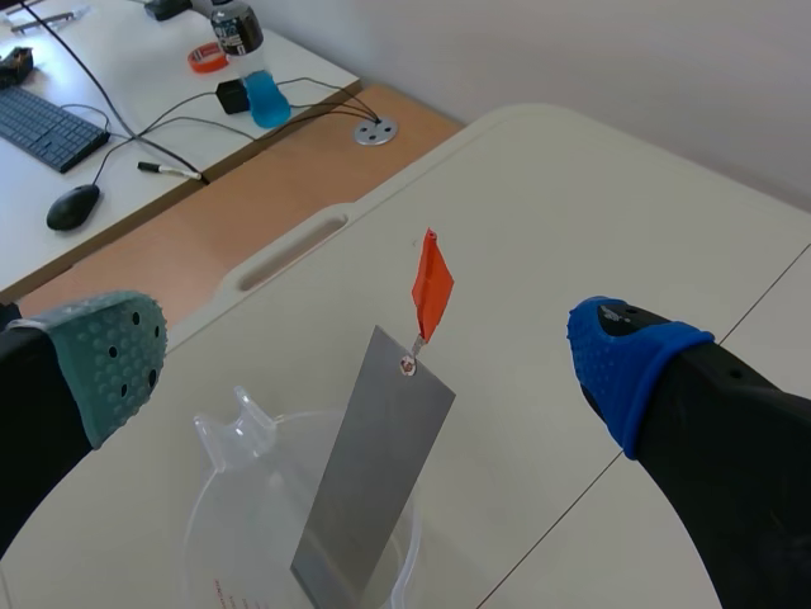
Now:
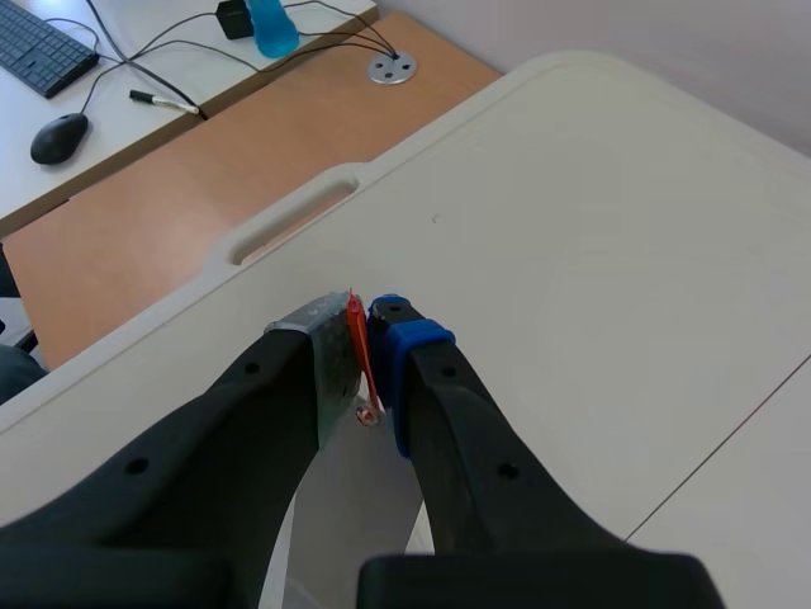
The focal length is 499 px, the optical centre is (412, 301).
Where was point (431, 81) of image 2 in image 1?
[411, 141]
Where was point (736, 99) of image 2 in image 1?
[674, 138]
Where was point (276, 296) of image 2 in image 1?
[280, 314]
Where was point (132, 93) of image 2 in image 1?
[140, 164]
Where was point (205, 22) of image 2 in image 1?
[206, 100]
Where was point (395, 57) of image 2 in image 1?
[378, 122]
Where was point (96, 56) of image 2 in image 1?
[107, 134]
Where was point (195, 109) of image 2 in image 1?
[198, 175]
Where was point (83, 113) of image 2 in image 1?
[94, 184]
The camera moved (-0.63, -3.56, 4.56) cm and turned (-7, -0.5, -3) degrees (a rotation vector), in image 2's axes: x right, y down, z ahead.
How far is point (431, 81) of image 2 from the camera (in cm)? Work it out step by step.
In image 1: (411, 141)
Lens distortion: small
Corrected for the turn = (411, 141) rotated by (7, 0.5, 3) degrees = (426, 71)
Disparity in y = 71 − 81 = -10 px
Pixels from centre = 71 − 301 = -230 px
Depth = (focal length × move down − pixels from centre × move ahead) / disparity = (499 × (-3.56) − (-230) × 4.56) / (-10) = (-1776.44 − (-1048.8)) / (-10) = -727.64 / (-10) = 72.8 cm
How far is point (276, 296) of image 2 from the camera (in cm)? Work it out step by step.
In image 1: (280, 314)
Lens distortion: small
Corrected for the turn = (280, 314) rotated by (7, 0.5, 3) degrees = (285, 246)
Disparity in y = 246 − 296 = -50 px
Pixels from centre = 246 − 301 = -55 px
Depth = (focal length × move down − pixels from centre × move ahead) / disparity = (499 × (-3.56) − (-55) × 4.56) / (-50) = (-1776.44 − (-250.8)) / (-50) = -1525.64 / (-50) = 30.5 cm
